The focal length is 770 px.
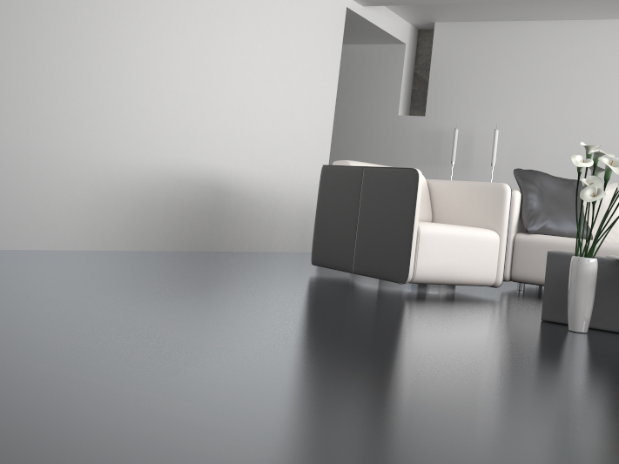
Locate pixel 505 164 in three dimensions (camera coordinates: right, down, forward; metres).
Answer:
(1.95, -0.67, 7.53)

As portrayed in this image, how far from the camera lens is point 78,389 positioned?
4.99 ft

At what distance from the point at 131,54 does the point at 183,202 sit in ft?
3.56

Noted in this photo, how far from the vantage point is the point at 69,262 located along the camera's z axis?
382cm

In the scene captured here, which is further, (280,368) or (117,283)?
(117,283)

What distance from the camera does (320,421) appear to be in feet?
4.79

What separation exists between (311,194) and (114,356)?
4951 millimetres

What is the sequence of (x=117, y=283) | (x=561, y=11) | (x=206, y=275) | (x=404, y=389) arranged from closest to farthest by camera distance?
(x=404, y=389)
(x=117, y=283)
(x=206, y=275)
(x=561, y=11)

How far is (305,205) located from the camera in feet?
21.8

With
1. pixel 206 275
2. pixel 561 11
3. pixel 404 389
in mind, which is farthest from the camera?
pixel 561 11

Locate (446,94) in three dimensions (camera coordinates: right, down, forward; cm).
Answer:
(143, -144, 786)

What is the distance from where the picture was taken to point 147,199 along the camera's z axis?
16.3 feet

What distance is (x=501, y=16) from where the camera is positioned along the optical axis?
7.42m

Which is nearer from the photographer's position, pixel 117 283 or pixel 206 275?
pixel 117 283

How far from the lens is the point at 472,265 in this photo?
4256mm

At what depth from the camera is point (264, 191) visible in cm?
609

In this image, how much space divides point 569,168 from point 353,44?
278cm

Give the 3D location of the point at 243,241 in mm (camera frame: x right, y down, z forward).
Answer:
(-503, 68, 5935)

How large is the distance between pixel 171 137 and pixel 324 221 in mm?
1241

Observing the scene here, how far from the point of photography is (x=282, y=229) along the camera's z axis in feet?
21.0

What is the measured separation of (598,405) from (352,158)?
263 inches

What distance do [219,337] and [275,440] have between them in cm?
93

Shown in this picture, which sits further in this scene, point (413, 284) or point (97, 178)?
point (97, 178)
